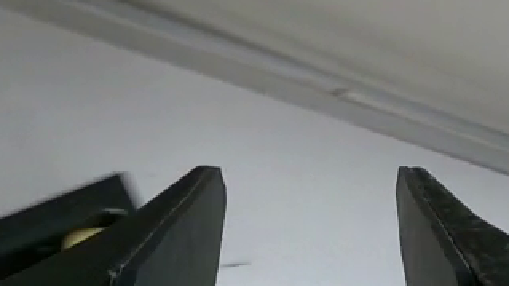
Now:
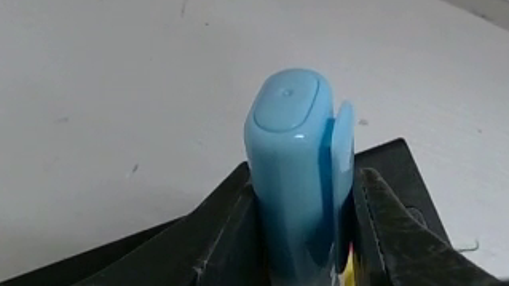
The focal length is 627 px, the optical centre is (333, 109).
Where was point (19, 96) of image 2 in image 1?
out of view
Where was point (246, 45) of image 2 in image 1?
[47, 125]
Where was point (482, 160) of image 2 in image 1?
[248, 196]
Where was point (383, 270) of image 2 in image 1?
on the gripper
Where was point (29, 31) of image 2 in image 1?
out of view
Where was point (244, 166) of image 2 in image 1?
on the gripper
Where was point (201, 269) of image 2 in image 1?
on the gripper
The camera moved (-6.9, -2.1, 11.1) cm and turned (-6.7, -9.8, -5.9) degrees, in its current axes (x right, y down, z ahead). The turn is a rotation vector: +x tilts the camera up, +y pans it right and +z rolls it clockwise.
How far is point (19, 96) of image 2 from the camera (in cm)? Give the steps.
Match in image 1: out of view, so can't triangulate
Depth ≈ 28.4 cm
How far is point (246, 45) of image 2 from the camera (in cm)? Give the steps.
Match in image 1: (47, 125)
Lens distortion: small
Without the rotation = (47, 125) rotated by (6.7, 9.8, 5.9) degrees = (170, 30)
Shift in x = 170 - 246 = -76 px
Pixels from centre = 170 - 333 = -163 px
Depth = (focal length * move right - pixels from centre * move ahead) / shift = (627 * (-6.9) - (-163) * 11.1) / (-76) = (-4326.3 - (-1809.3)) / (-76) = -2517 / (-76) = 33.1 cm
